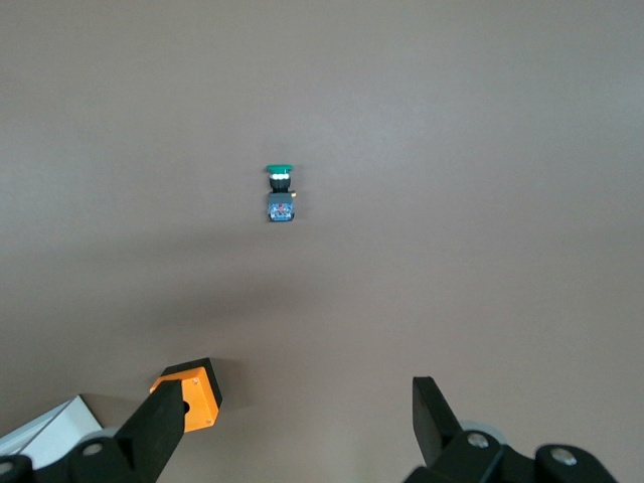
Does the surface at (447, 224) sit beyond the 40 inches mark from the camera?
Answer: no
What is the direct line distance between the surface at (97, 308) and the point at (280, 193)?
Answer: About 12.9 inches.
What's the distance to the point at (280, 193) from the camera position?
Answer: Roughly 21.2 inches from the viewpoint.
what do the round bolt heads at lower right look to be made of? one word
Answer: Metal
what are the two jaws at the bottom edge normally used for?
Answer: They're used to grasp and hold objects.
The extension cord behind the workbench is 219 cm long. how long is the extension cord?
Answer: The extension cord is 219 cm long.
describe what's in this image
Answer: A small item with a teal top and a blue patterned lower part sits on a plain grey surface, with an orange and black object and a white angular object at lower left near two black gripper fingers.
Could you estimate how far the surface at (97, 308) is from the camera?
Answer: It's about 22.9 inches away.
